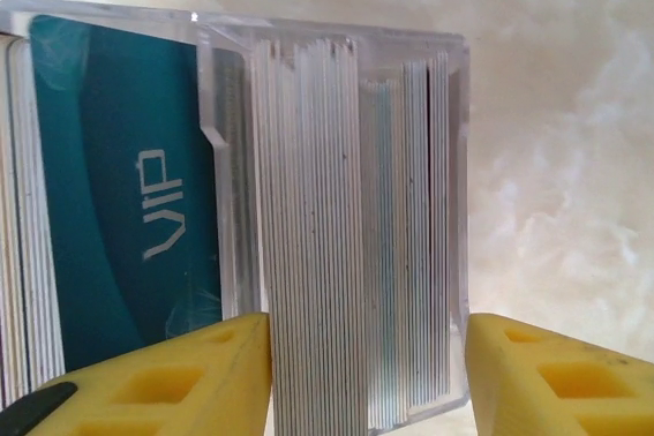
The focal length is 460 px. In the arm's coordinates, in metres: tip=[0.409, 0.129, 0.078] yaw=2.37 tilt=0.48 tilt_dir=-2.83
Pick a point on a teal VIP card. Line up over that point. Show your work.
Teal VIP card: at (115, 205)
Where the gripper would land: (366, 326)
Error right in the picture ≈ -0.048 m
Error up in the picture ≈ 0.028 m
Picture right, in the arm's axes = (cos(yaw), sin(yaw)) = (cos(2.37), sin(2.37)) = (-0.717, 0.697)
Picture up, in the arm's axes = (-sin(yaw), cos(yaw)) = (-0.697, -0.717)
Move = error right × picture right + error up × picture up = -0.048 × (-0.717, 0.697) + 0.028 × (-0.697, -0.717) = (0.015, -0.054) m
Target = tip + move = (0.409, 0.129) + (0.015, -0.054) = (0.424, 0.075) m
Distance to move = √(0.015² + (-0.054)²) = 0.056 m
Already lined up (within 0.02 m)? 0.056 ≥ 0.02, so no
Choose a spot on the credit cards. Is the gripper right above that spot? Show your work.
Credit cards: at (323, 228)
Where the gripper would land: (366, 326)
Error right in the picture ≈ -0.010 m
Error up in the picture ≈ 0.022 m
Picture right, in the arm's axes = (cos(yaw), sin(yaw)) = (cos(2.37), sin(2.37)) = (-0.717, 0.697)
Picture up, in the arm's axes = (-sin(yaw), cos(yaw)) = (-0.697, -0.717)
Move = error right × picture right + error up × picture up = -0.010 × (-0.717, 0.697) + 0.022 × (-0.697, -0.717) = (-0.008, -0.023) m
Target = tip + move = (0.409, 0.129) + (-0.008, -0.023) = (0.401, 0.106) m
Distance to move = √((-0.008)² + (-0.023)²) = 0.024 m
Lined up (within 0.02 m)? 0.024 ≥ 0.02, so no
